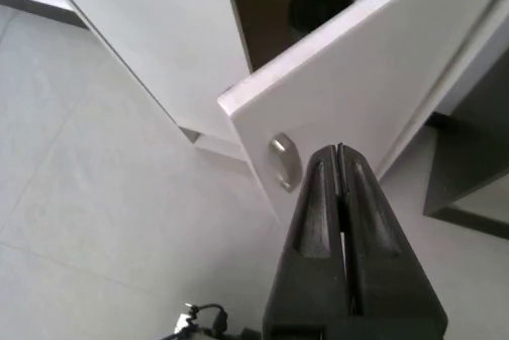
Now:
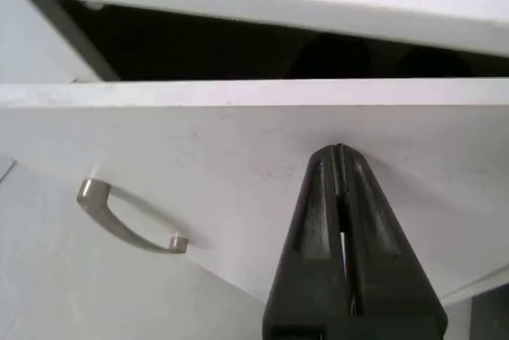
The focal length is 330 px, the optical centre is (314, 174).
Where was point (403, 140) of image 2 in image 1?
out of view
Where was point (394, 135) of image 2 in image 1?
out of view
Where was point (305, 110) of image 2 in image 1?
out of view
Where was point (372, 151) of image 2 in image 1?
out of view
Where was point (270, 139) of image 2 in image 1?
out of view
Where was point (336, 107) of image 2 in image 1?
out of view
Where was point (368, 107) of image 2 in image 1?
out of view
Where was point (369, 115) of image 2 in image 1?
out of view
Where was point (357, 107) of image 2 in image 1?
out of view
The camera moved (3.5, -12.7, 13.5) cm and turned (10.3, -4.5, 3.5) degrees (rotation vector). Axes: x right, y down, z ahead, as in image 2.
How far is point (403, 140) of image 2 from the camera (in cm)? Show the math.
In image 1: out of view, so can't triangulate
Estimated depth ≈ 17.4 cm
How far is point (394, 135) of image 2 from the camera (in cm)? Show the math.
In image 1: out of view, so can't triangulate
Estimated depth ≈ 17.2 cm
